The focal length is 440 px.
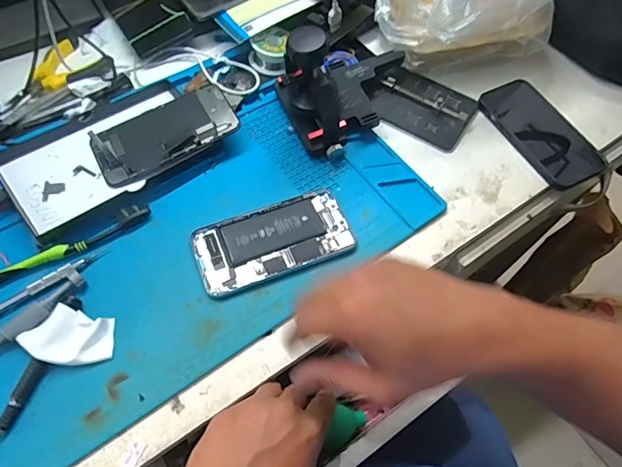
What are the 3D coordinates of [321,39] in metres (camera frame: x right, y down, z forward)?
(0.010, -0.178, 0.407)

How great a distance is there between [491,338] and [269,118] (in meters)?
0.345

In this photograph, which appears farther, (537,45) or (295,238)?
(537,45)

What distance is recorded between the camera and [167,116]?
468 mm

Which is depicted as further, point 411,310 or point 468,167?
point 468,167

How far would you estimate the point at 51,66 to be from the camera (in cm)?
52.0

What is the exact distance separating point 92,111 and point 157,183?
0.126m

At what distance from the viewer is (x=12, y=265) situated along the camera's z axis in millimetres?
401

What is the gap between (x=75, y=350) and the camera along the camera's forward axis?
358mm

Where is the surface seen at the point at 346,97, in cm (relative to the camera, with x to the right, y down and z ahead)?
(4.0, -15.2, 49.4)

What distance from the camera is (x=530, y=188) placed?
0.482 meters

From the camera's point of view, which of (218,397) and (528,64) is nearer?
(218,397)

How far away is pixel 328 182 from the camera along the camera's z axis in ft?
1.540

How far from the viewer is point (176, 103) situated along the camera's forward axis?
47.5 centimetres

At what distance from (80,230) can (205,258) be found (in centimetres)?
11.9

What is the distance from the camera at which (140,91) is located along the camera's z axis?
0.503m

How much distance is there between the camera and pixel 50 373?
355mm

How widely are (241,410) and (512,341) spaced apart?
19.2cm

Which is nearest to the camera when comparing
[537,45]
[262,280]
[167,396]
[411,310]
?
[411,310]

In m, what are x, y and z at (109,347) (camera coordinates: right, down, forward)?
(-0.168, 0.095, 0.369)

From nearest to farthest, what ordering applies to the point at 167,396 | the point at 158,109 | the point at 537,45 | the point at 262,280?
the point at 167,396
the point at 262,280
the point at 158,109
the point at 537,45

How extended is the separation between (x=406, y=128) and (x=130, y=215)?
0.317 metres

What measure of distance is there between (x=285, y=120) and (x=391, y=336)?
1.047ft
